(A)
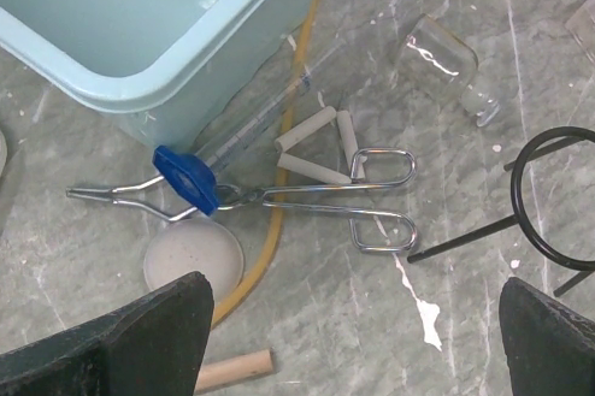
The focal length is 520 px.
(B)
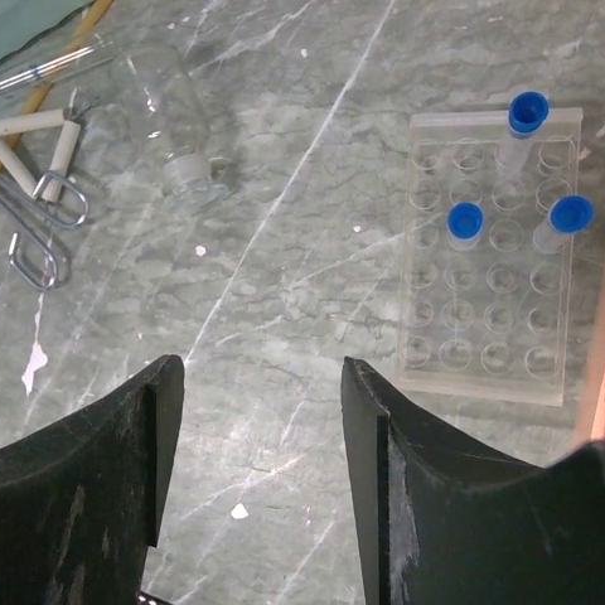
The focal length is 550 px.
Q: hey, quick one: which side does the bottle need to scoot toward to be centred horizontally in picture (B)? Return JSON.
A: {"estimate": "right"}
